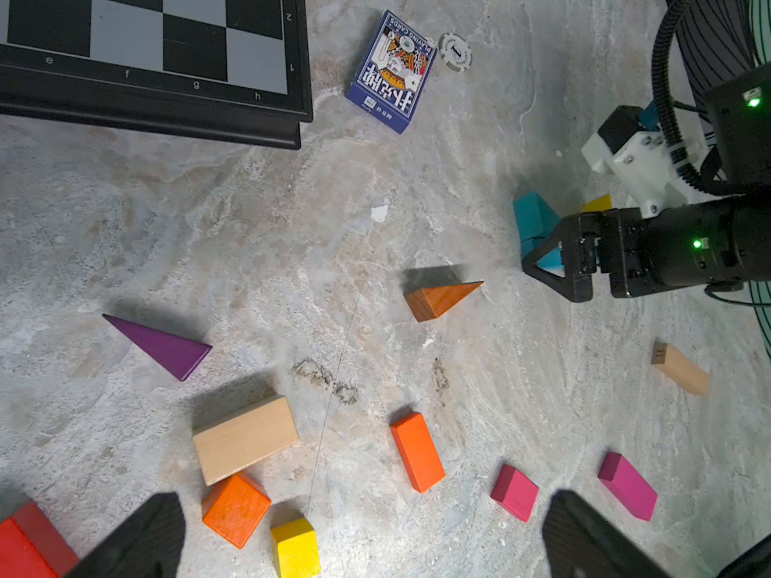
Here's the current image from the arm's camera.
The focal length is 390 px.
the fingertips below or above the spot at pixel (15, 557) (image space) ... Above.
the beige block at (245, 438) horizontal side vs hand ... Left.
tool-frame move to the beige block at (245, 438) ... Left by 2.7 inches, down by 3.8 inches, forward by 4.4 inches.
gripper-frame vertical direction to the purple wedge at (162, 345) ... Down.
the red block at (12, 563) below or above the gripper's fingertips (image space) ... Below.
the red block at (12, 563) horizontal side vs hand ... Left.
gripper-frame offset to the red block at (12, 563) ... Left by 6.6 inches, down by 4.3 inches, forward by 2.0 inches.
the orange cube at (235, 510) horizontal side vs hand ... Left.
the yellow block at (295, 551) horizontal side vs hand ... Left.
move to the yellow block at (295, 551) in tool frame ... Left by 1.6 inches, down by 6.2 inches, forward by 3.3 inches.
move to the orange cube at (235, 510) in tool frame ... Left by 2.9 inches, down by 4.9 inches, forward by 3.4 inches.
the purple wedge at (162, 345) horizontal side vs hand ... Left.
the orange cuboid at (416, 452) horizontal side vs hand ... Right.
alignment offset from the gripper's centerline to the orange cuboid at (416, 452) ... Right by 1.7 inches, down by 6.0 inches.
